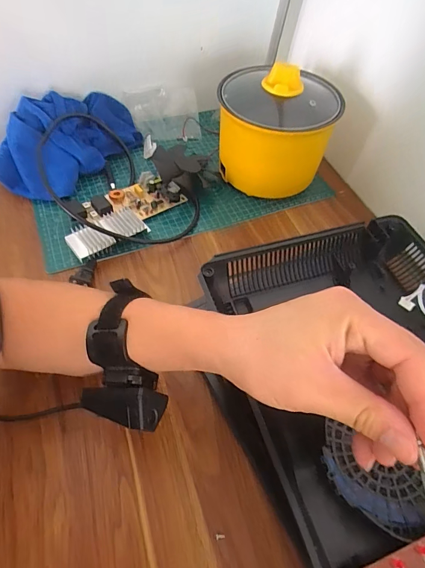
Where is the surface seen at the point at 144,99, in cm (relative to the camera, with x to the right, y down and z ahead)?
(-11.8, -32.2, 59.7)

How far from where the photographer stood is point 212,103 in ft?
2.330

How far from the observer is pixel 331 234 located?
40.9 cm

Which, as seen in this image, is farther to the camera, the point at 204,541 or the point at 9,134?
the point at 9,134

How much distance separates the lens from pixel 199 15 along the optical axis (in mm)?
503

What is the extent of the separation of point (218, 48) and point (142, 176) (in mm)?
291

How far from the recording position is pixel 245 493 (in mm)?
308

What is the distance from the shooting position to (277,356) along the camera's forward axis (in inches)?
7.57

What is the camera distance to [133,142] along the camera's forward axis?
1.991 feet

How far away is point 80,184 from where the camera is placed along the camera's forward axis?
1.714 feet

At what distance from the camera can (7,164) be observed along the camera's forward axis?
1.676 ft

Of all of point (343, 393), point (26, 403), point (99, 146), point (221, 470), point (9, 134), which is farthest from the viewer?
point (99, 146)

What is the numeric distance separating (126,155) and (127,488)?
0.498 m

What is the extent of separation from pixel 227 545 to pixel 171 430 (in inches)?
4.09

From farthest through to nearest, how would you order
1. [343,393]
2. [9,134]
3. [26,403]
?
[9,134] → [26,403] → [343,393]

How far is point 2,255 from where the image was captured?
45.6cm

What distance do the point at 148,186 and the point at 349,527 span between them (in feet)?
1.535

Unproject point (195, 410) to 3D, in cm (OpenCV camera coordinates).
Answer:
(-1.7, 12.8, 34.5)

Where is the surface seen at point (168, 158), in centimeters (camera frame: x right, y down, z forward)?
(-7.0, -19.9, 54.2)

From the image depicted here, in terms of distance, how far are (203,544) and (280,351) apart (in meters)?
0.206

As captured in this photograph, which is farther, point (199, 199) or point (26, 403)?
point (199, 199)

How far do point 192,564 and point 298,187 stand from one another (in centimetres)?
47.1

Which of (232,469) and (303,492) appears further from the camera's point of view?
(232,469)
